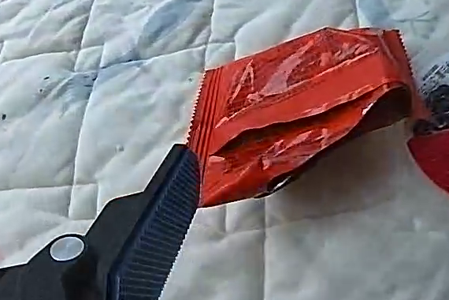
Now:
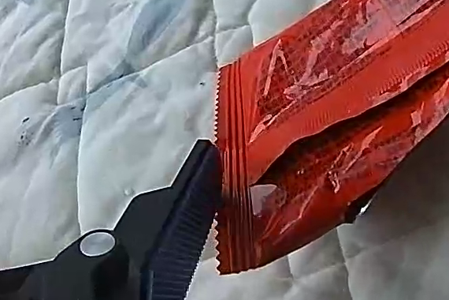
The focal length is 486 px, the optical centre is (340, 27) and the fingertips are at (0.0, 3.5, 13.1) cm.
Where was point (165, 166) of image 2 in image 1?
[150, 134]
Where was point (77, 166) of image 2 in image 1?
[82, 122]
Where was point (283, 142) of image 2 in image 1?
[237, 129]
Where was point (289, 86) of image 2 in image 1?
[251, 93]
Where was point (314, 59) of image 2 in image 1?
[273, 78]
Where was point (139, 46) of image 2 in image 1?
[147, 41]
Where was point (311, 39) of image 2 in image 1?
[274, 63]
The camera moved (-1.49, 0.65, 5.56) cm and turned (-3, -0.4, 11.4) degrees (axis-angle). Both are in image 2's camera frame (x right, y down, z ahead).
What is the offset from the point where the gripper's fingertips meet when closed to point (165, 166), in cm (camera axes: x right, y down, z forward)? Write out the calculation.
Same point in image 1: (150, 134)
Lens distortion: too large to triangulate
Depth: about 15.7 cm
Right of the camera: about -6.1 cm
Down from the camera: about 4.8 cm
Offset = (right, down, depth) - fingertips = (-6.1, 4.8, 15.7) - (0.0, 3.5, 13.1) = (-6.1, 1.3, 2.6) cm
Between the fingers? no
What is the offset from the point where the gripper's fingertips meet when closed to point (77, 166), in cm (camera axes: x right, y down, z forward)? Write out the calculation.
Same point in image 1: (82, 122)
Lens distortion: large, but it has little effect on this depth
Without the rotation = (82, 122) rotated by (3, 0.4, -11.4) degrees = (110, 144)
Parallax in x = 110 - 77 = 33 px
Pixels from centre = 110 - 340 = -230 px
Depth = (focal length * move right - pixels from centre * move ahead) / parallax = (486 * (-1.49) - (-230) * 5.56) / 33 = (-724.14 - (-1278.8)) / 33 = 554.66 / 33 = 16.8 cm
Right of the camera: about -10.5 cm
Down from the camera: about 5.6 cm
Offset = (right, down, depth) - fingertips = (-10.5, 5.6, 16.8) - (0.0, 3.5, 13.1) = (-10.5, 2.1, 3.7) cm
Between the fingers? no
